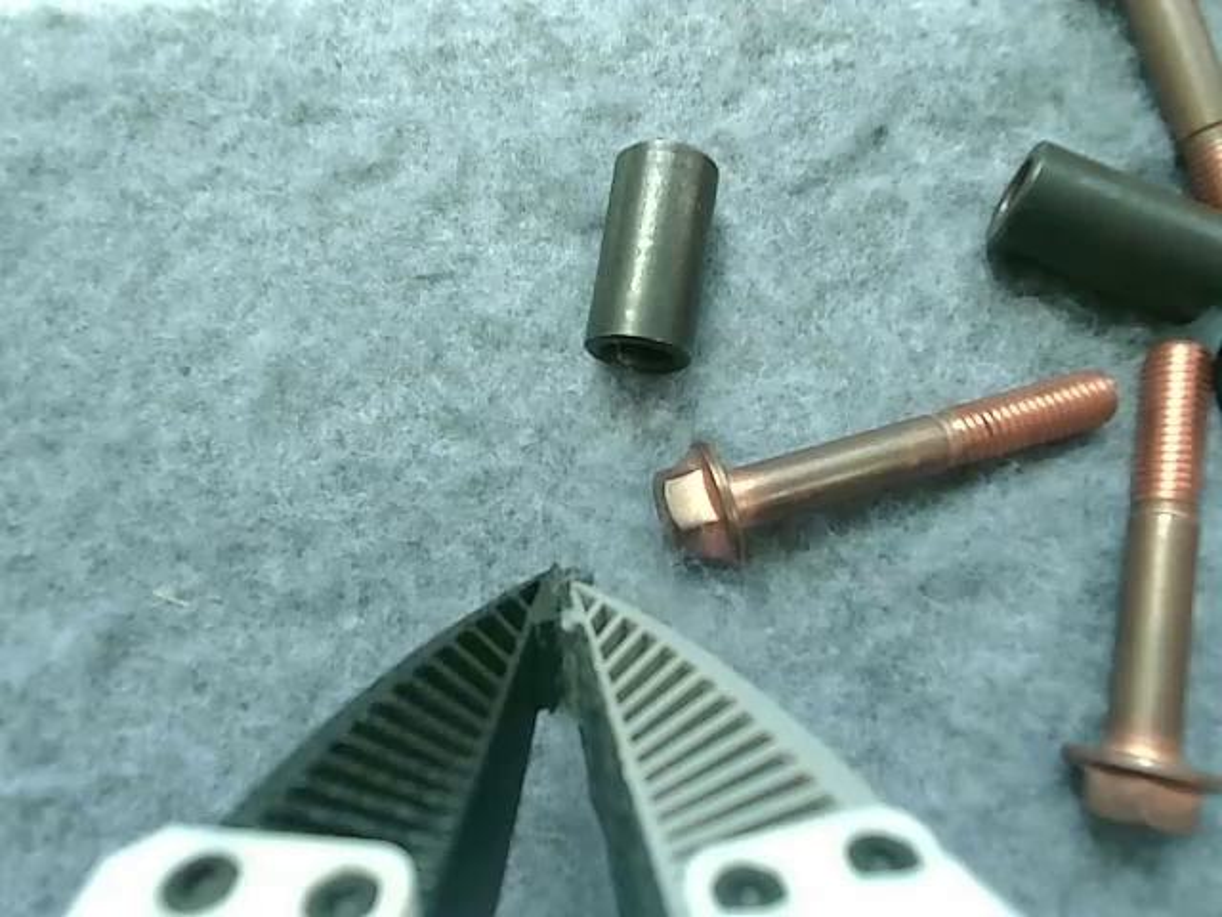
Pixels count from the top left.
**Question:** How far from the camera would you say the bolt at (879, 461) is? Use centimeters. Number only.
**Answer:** 13.3

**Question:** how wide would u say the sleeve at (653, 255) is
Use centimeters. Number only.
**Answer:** 1.7

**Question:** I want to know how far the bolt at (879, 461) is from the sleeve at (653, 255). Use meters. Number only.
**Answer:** 0.048

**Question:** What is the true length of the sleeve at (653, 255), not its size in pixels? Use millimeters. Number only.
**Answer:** 37

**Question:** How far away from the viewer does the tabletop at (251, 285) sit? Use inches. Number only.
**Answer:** 6.1

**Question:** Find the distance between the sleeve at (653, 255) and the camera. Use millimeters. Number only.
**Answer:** 136

